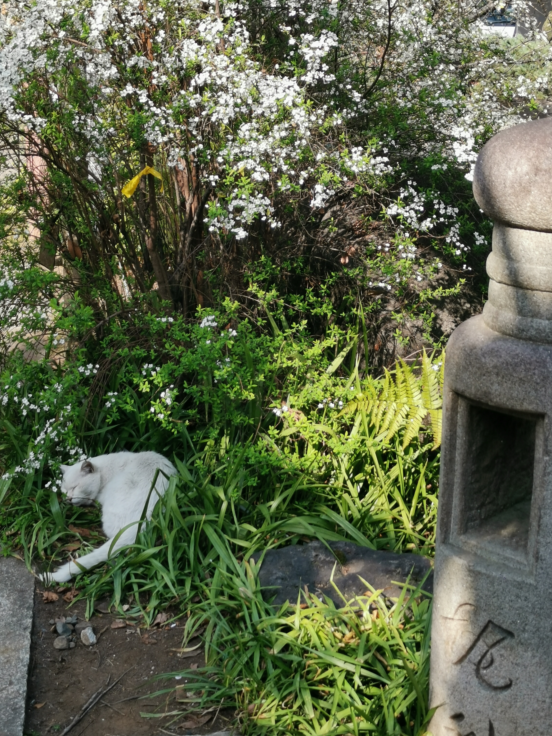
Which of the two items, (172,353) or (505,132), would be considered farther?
(172,353)

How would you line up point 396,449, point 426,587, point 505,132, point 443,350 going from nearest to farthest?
point 505,132
point 426,587
point 396,449
point 443,350

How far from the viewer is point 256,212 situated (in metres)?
4.35

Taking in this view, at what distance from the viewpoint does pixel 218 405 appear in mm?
4306

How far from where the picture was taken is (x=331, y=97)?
5269 mm

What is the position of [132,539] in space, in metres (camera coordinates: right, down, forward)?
(-0.73, 0.88, 4.05)

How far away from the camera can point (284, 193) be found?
4.90 metres

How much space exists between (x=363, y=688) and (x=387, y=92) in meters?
3.93

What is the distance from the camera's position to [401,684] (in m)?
2.96

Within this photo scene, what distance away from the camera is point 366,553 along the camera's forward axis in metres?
3.72

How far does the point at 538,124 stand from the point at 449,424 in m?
0.93

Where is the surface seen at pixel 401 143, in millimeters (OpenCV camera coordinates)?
(845, -1510, 5368)

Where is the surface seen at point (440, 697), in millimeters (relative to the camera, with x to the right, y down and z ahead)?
(546, 1098, 2645)

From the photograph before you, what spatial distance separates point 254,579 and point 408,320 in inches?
95.1

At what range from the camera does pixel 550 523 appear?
2.28m

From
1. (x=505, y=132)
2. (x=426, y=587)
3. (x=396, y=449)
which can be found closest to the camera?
(x=505, y=132)

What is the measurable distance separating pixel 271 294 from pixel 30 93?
178 centimetres

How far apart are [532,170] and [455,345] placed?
1.85 feet

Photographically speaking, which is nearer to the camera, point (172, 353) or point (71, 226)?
point (172, 353)

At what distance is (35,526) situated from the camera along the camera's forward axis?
4.22 m

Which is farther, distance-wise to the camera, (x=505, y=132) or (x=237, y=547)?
(x=237, y=547)

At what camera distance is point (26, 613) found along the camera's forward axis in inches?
146

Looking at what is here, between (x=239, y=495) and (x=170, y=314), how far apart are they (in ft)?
4.54
